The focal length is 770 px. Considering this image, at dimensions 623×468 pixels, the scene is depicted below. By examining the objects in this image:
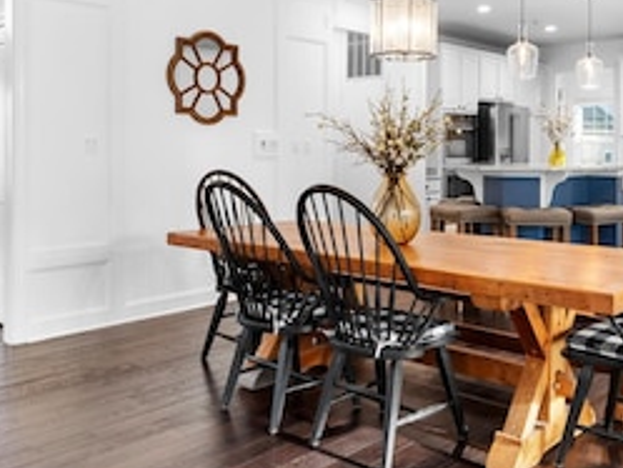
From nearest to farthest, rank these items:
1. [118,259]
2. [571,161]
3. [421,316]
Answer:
[421,316]
[118,259]
[571,161]

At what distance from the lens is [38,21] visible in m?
4.56

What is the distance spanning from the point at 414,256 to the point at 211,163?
2.78 meters

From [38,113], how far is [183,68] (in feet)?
3.57

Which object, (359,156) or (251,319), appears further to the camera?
(359,156)

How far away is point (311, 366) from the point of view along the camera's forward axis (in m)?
3.95

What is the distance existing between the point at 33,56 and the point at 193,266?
5.90 ft

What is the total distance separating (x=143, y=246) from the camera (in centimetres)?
523

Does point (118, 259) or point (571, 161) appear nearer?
point (118, 259)

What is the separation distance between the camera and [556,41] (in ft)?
30.1

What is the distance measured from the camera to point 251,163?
19.0ft

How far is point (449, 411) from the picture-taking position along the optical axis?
3.35m

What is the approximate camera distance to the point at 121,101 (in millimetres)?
4987

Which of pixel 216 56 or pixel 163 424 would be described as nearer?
pixel 163 424

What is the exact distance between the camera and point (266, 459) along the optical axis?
2.93 m

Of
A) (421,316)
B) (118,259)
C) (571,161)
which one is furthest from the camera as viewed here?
(571,161)

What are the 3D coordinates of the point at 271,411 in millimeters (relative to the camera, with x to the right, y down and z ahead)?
(-158, 733, 3339)

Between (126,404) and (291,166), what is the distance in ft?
9.56

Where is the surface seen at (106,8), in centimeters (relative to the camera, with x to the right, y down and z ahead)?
(-130, -145, 486)

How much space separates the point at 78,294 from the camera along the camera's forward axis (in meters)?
4.94

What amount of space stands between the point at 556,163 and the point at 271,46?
2888 millimetres

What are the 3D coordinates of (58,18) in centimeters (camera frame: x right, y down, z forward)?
(-152, -132, 465)

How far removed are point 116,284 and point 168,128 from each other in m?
1.09
